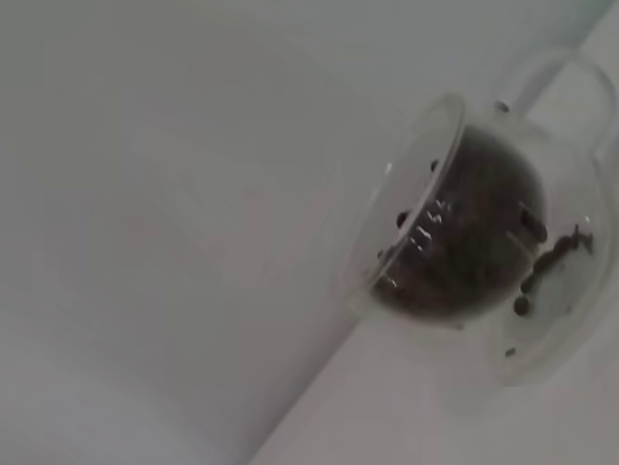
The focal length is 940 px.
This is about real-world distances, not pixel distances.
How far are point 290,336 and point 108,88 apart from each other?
0.197 m

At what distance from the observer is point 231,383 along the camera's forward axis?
2.134ft

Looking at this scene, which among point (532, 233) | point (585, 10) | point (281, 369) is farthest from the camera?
point (281, 369)

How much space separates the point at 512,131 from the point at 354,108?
8.62 inches

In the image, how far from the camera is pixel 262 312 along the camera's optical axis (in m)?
0.619

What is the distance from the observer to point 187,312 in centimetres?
62.4

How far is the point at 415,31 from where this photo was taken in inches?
20.36

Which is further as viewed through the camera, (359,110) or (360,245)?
(359,110)

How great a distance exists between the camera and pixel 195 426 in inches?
26.50

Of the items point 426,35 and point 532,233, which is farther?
point 426,35

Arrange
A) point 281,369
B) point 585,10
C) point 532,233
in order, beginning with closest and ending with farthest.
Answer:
point 532,233
point 585,10
point 281,369

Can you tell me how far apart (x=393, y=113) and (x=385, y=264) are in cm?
23.5

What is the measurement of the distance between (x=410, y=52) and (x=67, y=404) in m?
0.349

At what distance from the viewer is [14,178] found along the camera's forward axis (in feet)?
1.921

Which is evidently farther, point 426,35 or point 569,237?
point 426,35

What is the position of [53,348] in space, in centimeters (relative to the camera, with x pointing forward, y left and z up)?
(64.8, 17.3, -7.9)

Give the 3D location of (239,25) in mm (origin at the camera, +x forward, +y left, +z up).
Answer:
(526, 38, 113)

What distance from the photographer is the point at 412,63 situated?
0.526m

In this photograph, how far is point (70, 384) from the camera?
66.3cm

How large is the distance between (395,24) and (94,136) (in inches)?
7.45

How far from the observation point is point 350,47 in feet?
1.723

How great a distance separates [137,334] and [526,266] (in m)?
0.372

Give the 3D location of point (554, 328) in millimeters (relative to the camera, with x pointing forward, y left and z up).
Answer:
(321, -84, -33)
